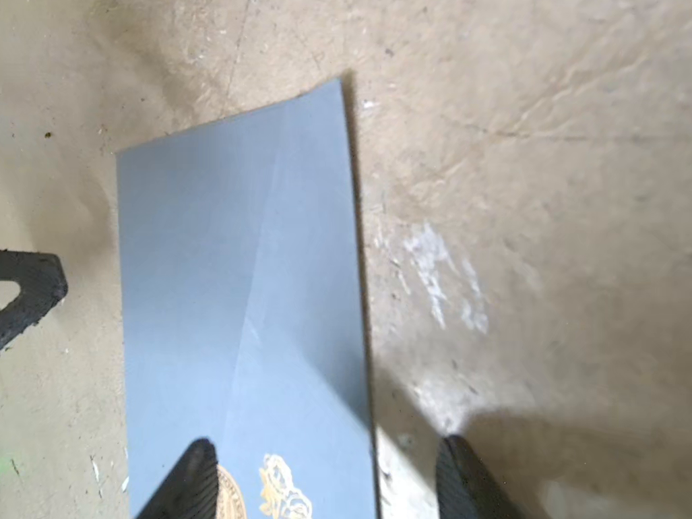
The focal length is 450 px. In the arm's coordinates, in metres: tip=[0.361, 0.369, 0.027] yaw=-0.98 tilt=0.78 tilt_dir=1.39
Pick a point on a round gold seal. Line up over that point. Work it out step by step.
Round gold seal: pixel (230, 507)
Going straight down, the gripper lands at: (369, 433)
Gap right in the image: about -0.050 m
Gap up in the image: about -0.034 m
Image right, in the arm's axes = (cos(yaw), sin(yaw)) = (cos(-0.98), sin(-0.98)) = (0.557, -0.830)
Image up, in the arm's axes = (-sin(yaw), cos(yaw)) = (0.830, 0.557)
Move = gap right * image right + gap up * image up = -0.050 * (0.557, -0.830) + (-0.034) * (0.830, 0.557) = (-0.056, 0.023) m
Target = tip + move = (0.361, 0.369) + (-0.056, 0.023) = (0.305, 0.392) m
Distance to move = sqrt((-0.056)^2 + 0.023^2) = 0.061 m
Already lined up (within 0.02 m)? 0.061 >= 0.02, so no
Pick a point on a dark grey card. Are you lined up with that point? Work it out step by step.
Dark grey card: pixel (235, 196)
Going straight down, the gripper lands at: (369, 433)
Gap right in the image: about -0.046 m
Gap up in the image: about 0.055 m
Image right, in the arm's axes = (cos(yaw), sin(yaw)) = (cos(-0.98), sin(-0.98)) = (0.557, -0.830)
Image up, in the arm's axes = (-sin(yaw), cos(yaw)) = (0.830, 0.557)
Move = gap right * image right + gap up * image up = -0.046 * (0.557, -0.830) + 0.055 * (0.830, 0.557) = (0.020, 0.069) m
Target = tip + move = (0.361, 0.369) + (0.020, 0.069) = (0.381, 0.438) m
Distance to move = sqrt(0.020^2 + 0.069^2) = 0.072 m
Lined up (within 0.02 m)? 0.072 >= 0.02, so no
